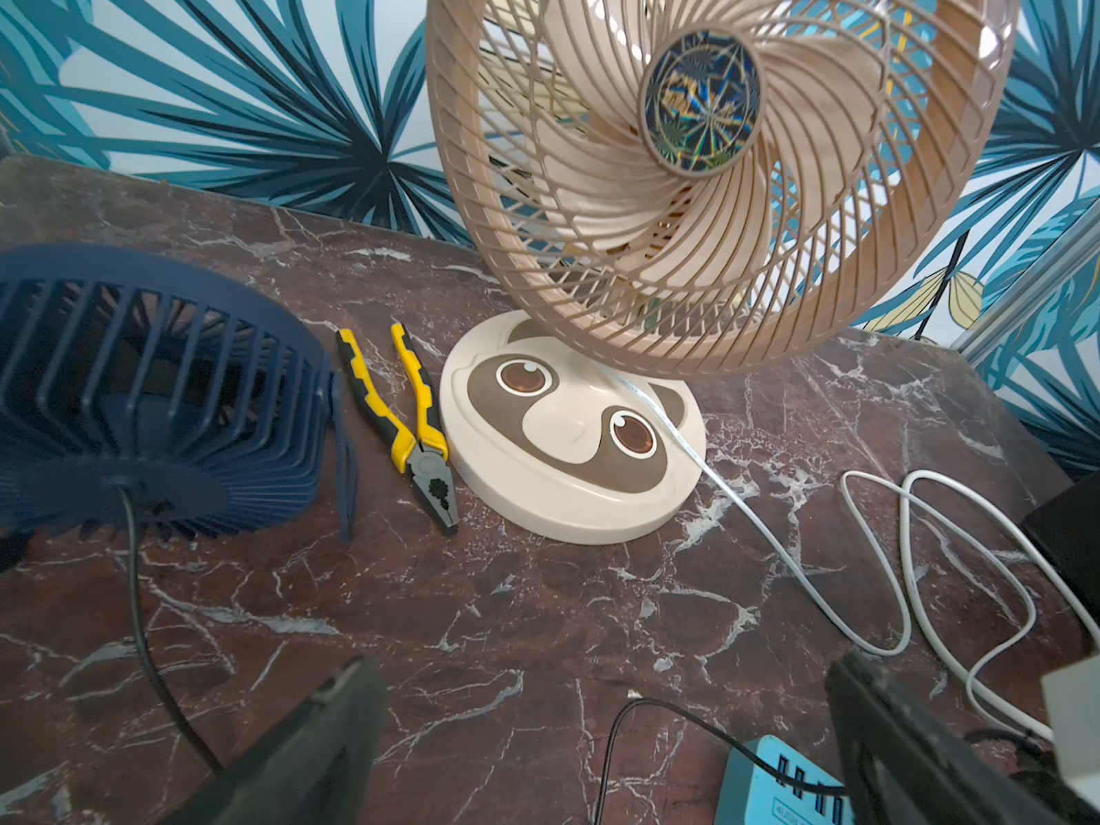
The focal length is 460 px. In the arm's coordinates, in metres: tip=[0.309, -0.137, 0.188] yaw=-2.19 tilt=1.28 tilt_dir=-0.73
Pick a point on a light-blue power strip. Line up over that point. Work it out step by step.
Light-blue power strip: at (745, 777)
Spot straight below the gripper: (473, 805)
Offset right in the picture ≈ 0.130 m
Offset up in the picture ≈ 0.011 m
Picture right, in the arm's axes = (cos(yaw), sin(yaw)) = (cos(-2.19), sin(-2.19)) = (-0.580, -0.814)
Picture up, in the arm's axes = (-sin(yaw), cos(yaw)) = (0.814, -0.580)
Move = offset right * picture right + offset up * picture up = 0.130 * (-0.580, -0.814) + 0.011 * (0.814, -0.580) = (-0.066, -0.112) m
New position = tip + move = (0.309, -0.137) + (-0.066, -0.112) = (0.243, -0.249) m
Distance to move = sqrt((-0.066)^2 + (-0.112)^2) = 0.130 m
Lined up already (within 0.02 m)? 0.130 >= 0.02, so no
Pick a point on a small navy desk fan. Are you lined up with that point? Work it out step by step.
Small navy desk fan: at (131, 376)
Spot straight below the gripper: (473, 805)
Offset right in the picture ≈ -0.154 m
Offset up in the picture ≈ 0.090 m
Picture right, in the arm's axes = (cos(yaw), sin(yaw)) = (cos(-2.19), sin(-2.19)) = (-0.580, -0.814)
Picture up, in the arm's axes = (-sin(yaw), cos(yaw)) = (0.814, -0.580)
Move = offset right * picture right + offset up * picture up = -0.154 * (-0.580, -0.814) + 0.090 * (0.814, -0.580) = (0.163, 0.073) m
New position = tip + move = (0.309, -0.137) + (0.163, 0.073) = (0.472, -0.064) m
Distance to move = sqrt(0.163^2 + 0.073^2) = 0.179 m
Lined up (within 0.02 m)? 0.179 >= 0.02, so no
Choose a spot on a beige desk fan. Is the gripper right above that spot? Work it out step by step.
Beige desk fan: at (709, 164)
Spot straight below the gripper: (473, 805)
Offset right in the picture ≈ 0.028 m
Offset up in the picture ≈ 0.167 m
Picture right, in the arm's axes = (cos(yaw), sin(yaw)) = (cos(-2.19), sin(-2.19)) = (-0.580, -0.814)
Picture up, in the arm's axes = (-sin(yaw), cos(yaw)) = (0.814, -0.580)
Move = offset right * picture right + offset up * picture up = 0.028 * (-0.580, -0.814) + 0.167 * (0.814, -0.580) = (0.120, -0.120) m
New position = tip + move = (0.309, -0.137) + (0.120, -0.120) = (0.429, -0.257) m
Distance to move = sqrt(0.120^2 + (-0.120)^2) = 0.170 m
Lined up (within 0.02 m)? 0.170 >= 0.02, so no
